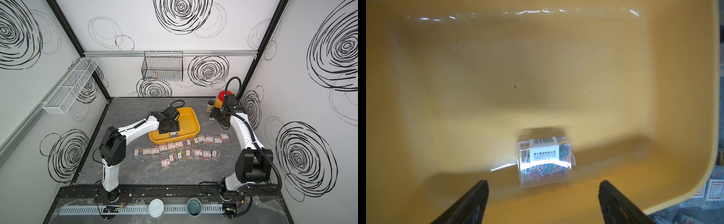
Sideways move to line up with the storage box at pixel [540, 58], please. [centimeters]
Left 0.4 centimetres.
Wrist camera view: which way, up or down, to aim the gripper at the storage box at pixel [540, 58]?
Up.
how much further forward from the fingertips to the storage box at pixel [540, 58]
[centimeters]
11.4 centimetres.
